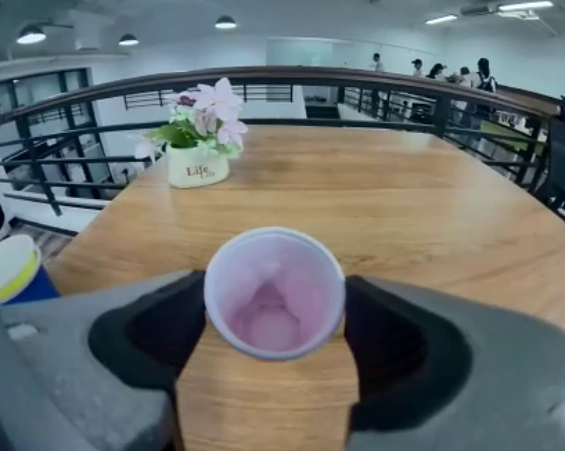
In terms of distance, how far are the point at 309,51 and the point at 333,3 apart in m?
1.448

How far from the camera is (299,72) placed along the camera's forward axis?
0.684 meters

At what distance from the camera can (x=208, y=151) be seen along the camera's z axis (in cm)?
28.0

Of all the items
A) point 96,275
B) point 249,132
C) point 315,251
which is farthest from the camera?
point 249,132

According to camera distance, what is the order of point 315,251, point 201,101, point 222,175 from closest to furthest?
point 315,251, point 201,101, point 222,175

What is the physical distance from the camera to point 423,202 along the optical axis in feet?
1.192

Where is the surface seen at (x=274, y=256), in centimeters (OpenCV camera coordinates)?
(-0.4, 1.7, 11.7)

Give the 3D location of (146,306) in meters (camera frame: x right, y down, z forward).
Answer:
(-0.043, 0.029, 0.062)

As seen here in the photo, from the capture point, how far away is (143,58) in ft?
12.347

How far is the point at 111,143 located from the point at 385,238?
255.18 inches

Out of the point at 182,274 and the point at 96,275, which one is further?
the point at 96,275

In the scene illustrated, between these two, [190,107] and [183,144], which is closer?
[190,107]

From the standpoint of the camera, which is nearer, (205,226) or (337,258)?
(337,258)

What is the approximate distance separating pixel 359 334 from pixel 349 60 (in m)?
6.640

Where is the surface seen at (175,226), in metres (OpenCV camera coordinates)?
(-0.159, 0.006, 0.295)

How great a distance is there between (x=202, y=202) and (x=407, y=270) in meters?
0.321

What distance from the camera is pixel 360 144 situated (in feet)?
1.966

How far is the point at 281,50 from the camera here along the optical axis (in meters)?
4.308

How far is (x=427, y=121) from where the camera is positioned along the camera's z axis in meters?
2.588

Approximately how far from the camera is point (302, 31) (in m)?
3.861

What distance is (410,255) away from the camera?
270 mm

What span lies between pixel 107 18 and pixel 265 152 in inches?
244.31

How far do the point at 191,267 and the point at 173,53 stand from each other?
6.361 metres
